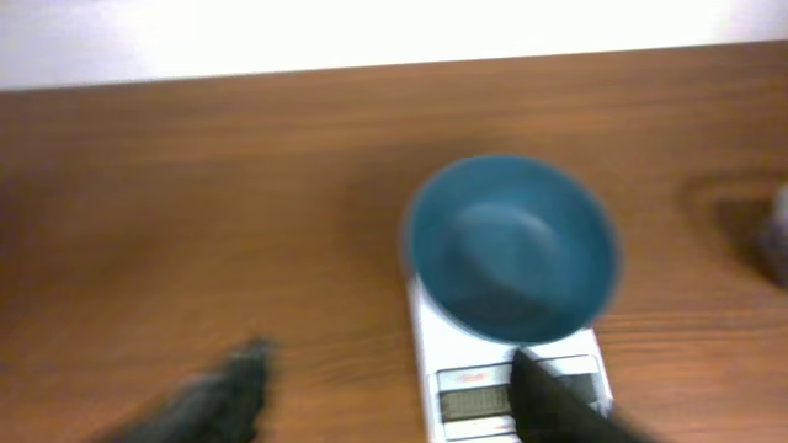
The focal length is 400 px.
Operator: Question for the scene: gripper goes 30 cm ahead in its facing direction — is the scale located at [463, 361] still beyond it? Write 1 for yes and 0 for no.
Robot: 0
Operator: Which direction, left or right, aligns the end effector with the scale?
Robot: Right.
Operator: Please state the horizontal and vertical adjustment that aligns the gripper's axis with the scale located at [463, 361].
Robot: Right 6.0 cm, down 19.1 cm.
